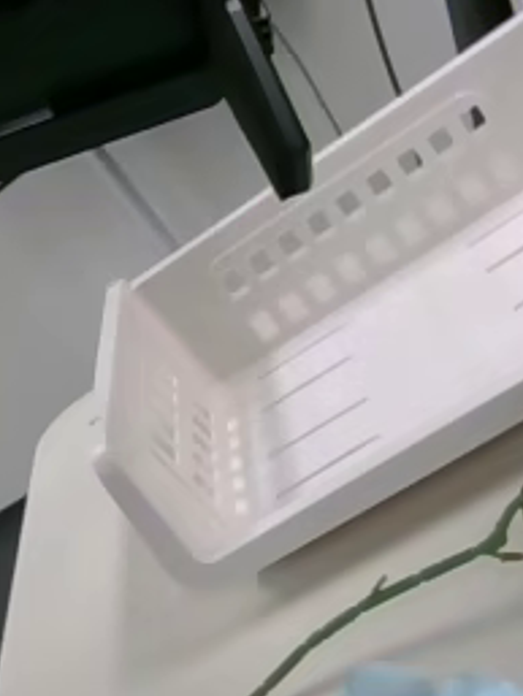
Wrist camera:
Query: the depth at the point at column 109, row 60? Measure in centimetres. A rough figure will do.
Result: It's about 31 centimetres away.
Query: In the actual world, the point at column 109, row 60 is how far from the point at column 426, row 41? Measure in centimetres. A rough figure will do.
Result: ~208 centimetres
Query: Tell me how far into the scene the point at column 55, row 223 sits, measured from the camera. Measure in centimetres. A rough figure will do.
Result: It's 241 centimetres away.
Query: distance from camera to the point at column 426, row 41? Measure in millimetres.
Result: Looks like 2278 millimetres.
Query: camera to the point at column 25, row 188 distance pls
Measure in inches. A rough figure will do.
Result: 93 inches from the camera.
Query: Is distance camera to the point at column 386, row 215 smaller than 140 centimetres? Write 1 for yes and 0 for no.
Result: 1
